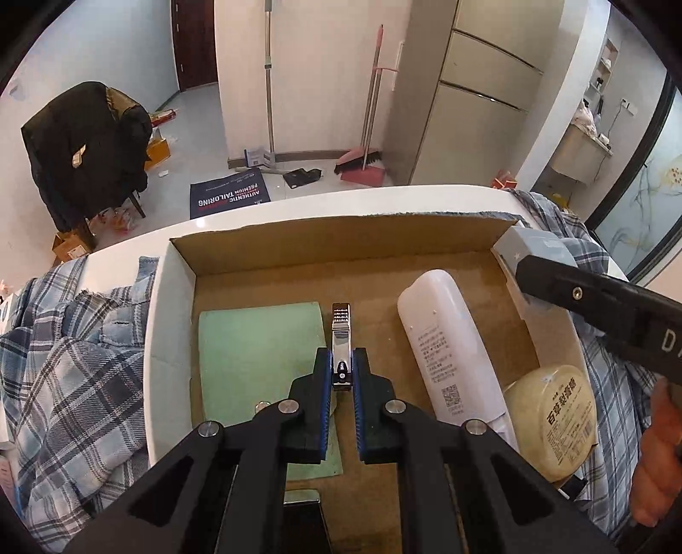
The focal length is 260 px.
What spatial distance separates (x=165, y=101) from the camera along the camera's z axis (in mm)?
2145

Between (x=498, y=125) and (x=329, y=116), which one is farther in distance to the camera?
(x=329, y=116)

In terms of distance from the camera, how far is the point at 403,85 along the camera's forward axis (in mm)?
1007

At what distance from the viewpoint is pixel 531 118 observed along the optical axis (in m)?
0.963

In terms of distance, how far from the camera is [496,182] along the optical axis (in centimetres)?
121.3

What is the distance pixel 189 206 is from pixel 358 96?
1.093 m

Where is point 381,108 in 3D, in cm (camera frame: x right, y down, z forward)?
(22.8, -100.9, 120.8)

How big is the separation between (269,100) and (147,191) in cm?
96.4

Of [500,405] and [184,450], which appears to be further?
[500,405]

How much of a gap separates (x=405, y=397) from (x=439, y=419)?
23 millimetres

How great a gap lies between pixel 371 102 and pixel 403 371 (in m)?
1.263

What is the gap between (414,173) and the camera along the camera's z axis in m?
1.147

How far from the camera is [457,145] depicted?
1.002 m

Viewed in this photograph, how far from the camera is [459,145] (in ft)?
3.293

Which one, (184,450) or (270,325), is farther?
(270,325)

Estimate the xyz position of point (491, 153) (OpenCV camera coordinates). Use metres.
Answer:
(0.766, -0.683, 1.040)

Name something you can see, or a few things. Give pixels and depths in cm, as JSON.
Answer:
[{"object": "green card", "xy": [260, 362], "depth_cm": 12.6}, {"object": "box", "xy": [299, 252], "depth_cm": 15.2}, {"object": "white tube", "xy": [448, 341], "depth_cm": 11.7}]

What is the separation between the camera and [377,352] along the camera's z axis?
144 mm
